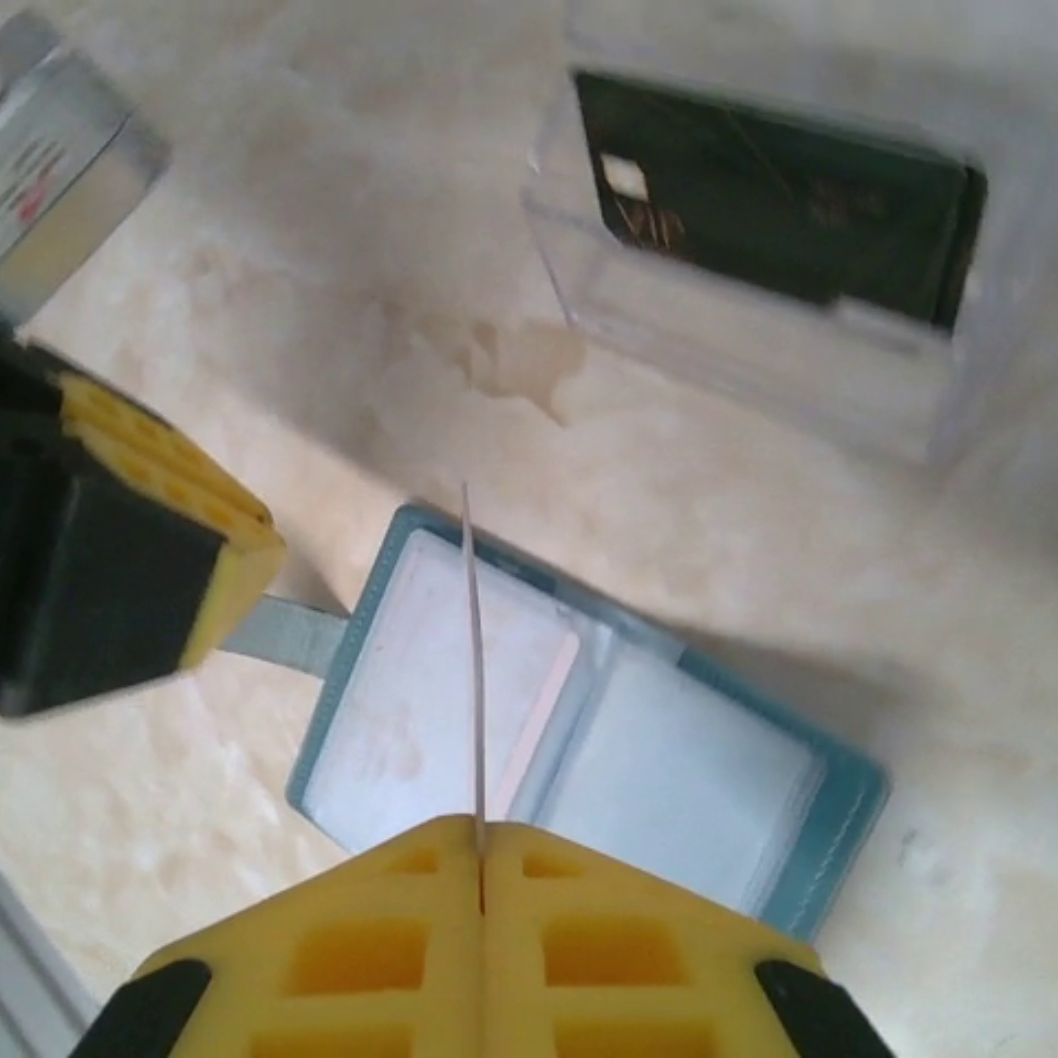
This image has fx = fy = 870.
The camera's distance to the thin dark credit card comes out to 175 millimeters.
Measured along its longest side, the thin dark credit card is about 84 millimeters.
